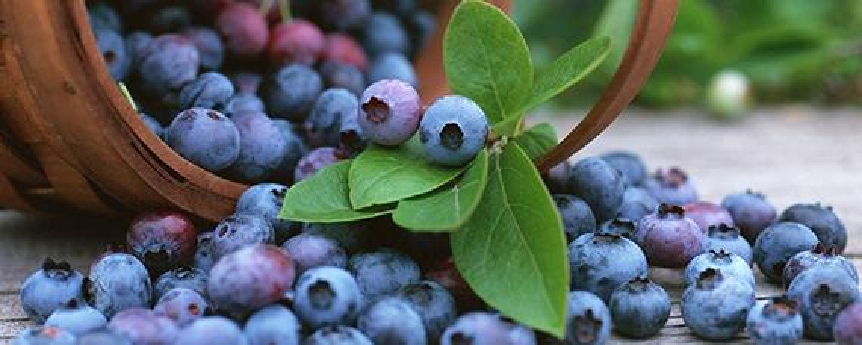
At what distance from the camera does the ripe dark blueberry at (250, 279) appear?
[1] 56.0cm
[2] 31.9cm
2
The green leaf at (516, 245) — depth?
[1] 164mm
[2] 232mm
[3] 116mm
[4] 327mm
4
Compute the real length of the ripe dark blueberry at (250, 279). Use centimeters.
1.5cm
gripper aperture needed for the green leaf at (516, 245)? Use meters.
0.019m
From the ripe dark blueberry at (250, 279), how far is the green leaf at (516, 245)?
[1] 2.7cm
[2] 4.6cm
2
